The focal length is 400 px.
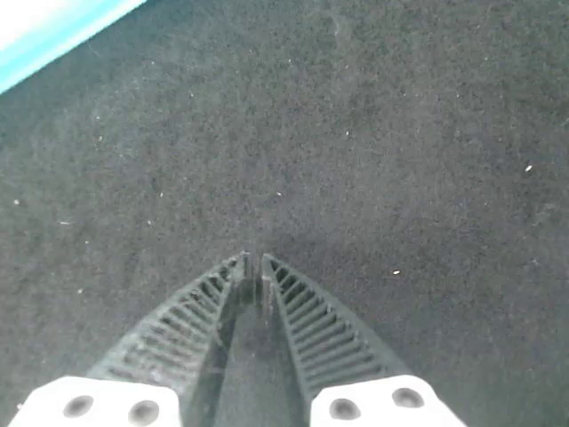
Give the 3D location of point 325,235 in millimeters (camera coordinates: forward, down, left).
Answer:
(154, 10, -18)

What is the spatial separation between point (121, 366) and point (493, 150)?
14.5 centimetres

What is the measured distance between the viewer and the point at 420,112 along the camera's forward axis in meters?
0.156

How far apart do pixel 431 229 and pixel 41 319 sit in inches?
6.05

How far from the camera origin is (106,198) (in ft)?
0.522

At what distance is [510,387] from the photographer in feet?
0.481

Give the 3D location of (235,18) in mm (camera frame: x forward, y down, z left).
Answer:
(162, -76, 18)

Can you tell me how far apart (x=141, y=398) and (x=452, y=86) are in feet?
0.487

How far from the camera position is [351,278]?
152 millimetres

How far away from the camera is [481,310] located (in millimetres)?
149

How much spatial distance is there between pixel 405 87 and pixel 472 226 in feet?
0.193

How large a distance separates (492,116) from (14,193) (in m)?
0.189

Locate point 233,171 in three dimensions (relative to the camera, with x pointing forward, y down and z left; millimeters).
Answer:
(158, -15, 18)

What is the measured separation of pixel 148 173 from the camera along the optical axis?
0.159m

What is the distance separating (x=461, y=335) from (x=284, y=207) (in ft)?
0.265

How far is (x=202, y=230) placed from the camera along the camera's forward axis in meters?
0.157

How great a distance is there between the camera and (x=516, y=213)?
5.97 inches

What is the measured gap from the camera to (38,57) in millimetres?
160
